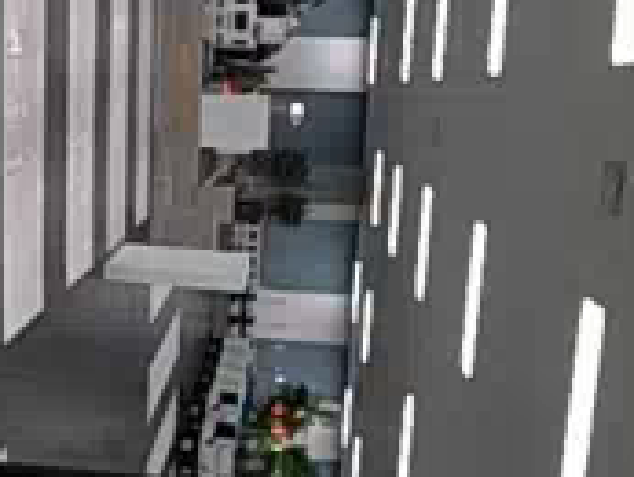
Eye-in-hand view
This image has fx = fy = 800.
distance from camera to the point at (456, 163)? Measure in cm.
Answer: 761.7 centimeters
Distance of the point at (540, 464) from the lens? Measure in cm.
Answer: 496.2 centimeters
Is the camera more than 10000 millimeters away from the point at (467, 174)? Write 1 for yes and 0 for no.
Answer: 0
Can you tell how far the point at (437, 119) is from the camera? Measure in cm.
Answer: 859.7 centimeters
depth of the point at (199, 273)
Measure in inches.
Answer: 200.7 inches
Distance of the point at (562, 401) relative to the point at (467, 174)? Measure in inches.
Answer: 117.2 inches
